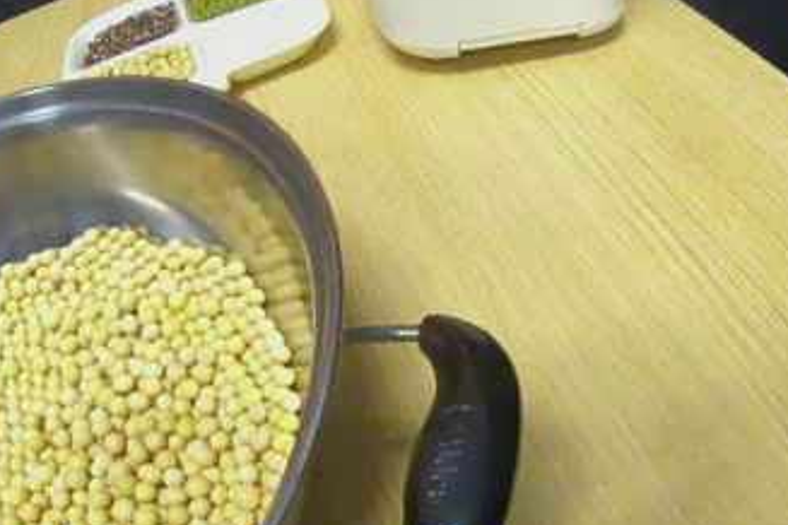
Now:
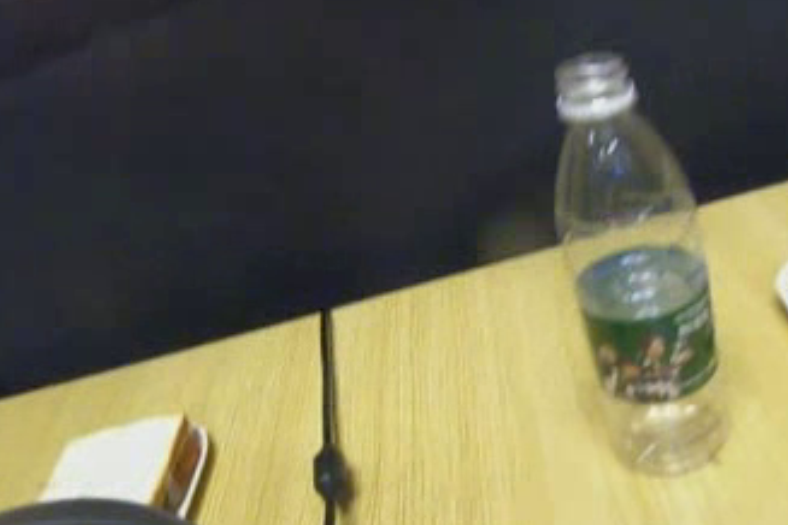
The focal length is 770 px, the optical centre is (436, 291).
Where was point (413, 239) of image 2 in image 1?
out of view
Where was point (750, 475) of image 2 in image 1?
out of view
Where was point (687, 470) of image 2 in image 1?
out of view
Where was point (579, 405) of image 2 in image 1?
out of view
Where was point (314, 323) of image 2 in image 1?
out of view
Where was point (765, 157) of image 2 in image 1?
out of view
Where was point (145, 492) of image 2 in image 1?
out of view
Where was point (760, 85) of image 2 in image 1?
out of view
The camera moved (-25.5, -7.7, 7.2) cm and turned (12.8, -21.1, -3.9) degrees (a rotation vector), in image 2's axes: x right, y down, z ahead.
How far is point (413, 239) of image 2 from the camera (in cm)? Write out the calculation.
Same point in image 1: out of view, so can't triangulate
Depth by eye: about 64.4 cm
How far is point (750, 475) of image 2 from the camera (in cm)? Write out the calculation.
Same point in image 1: out of view, so can't triangulate
Depth by eye: about 33.2 cm
